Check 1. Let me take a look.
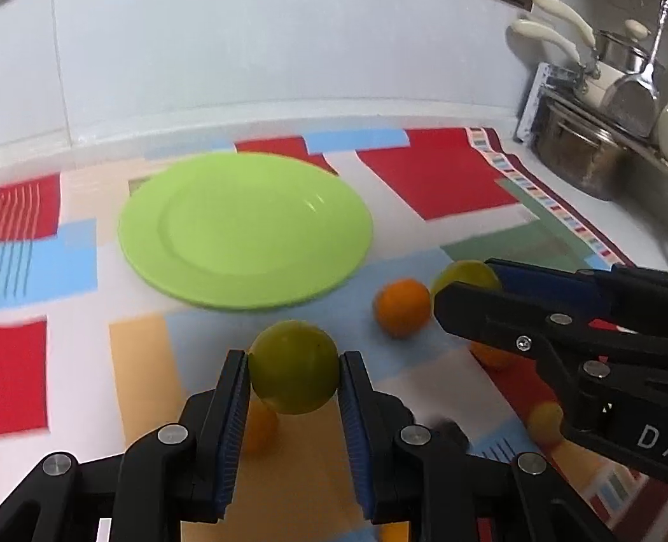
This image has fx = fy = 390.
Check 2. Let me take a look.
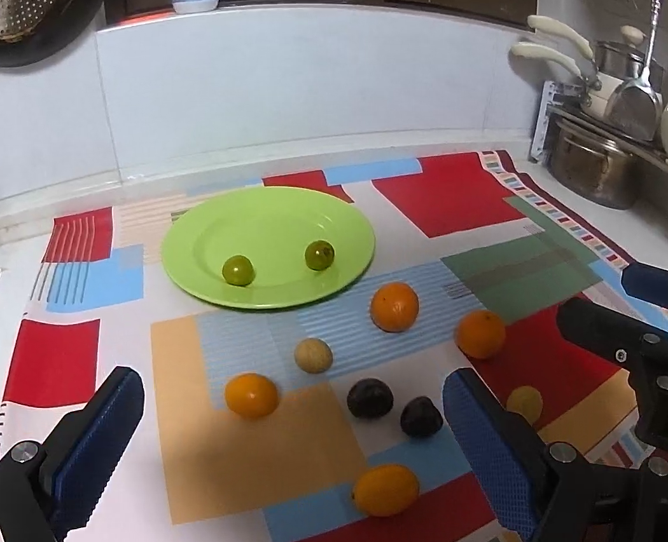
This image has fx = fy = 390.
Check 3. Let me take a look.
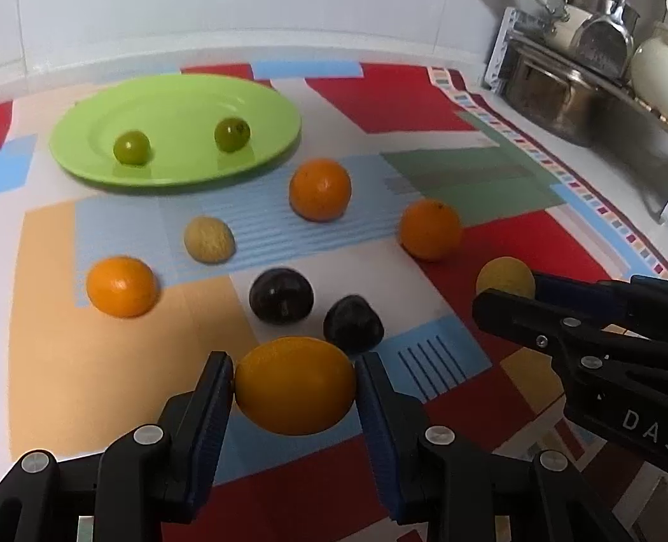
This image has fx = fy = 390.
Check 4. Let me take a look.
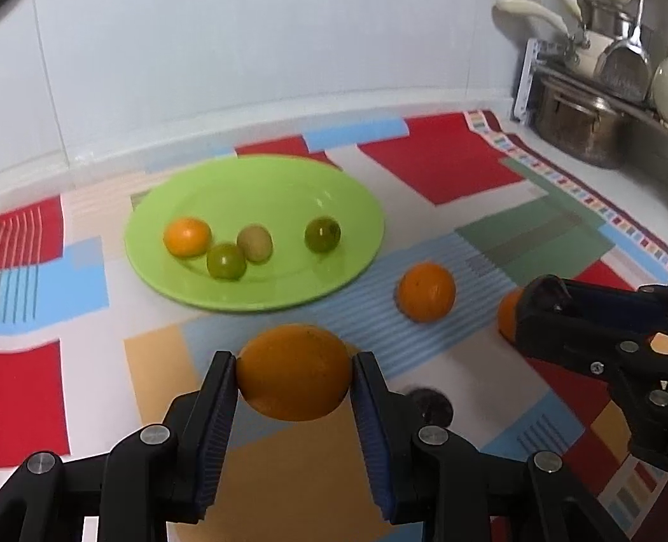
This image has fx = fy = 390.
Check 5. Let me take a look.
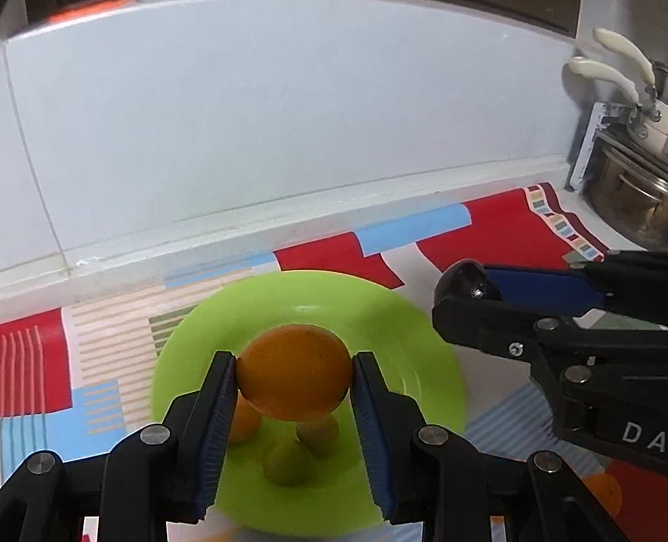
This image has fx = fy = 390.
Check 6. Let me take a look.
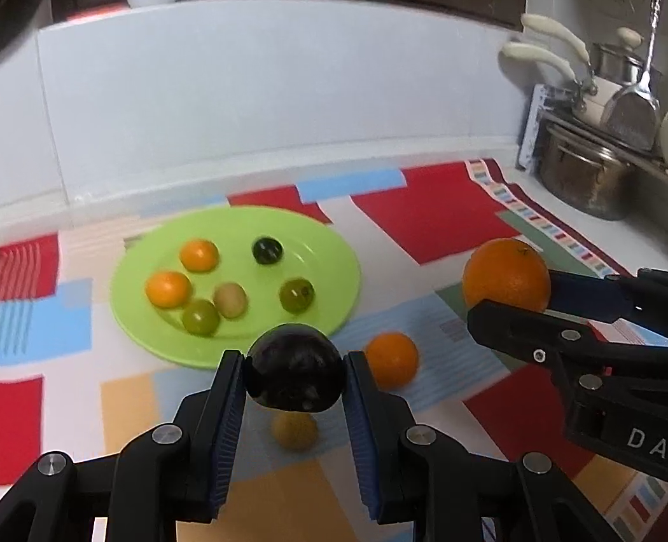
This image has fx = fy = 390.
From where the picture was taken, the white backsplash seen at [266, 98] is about 41.4 cm away.
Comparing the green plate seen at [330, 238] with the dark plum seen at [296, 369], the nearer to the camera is the dark plum.
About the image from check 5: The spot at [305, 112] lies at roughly 31.3 cm from the camera.
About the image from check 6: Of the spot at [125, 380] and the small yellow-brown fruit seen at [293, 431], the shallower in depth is the small yellow-brown fruit seen at [293, 431].
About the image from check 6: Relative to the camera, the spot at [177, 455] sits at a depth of 6.8 cm.
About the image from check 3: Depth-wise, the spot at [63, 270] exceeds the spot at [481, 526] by 13.3 cm.
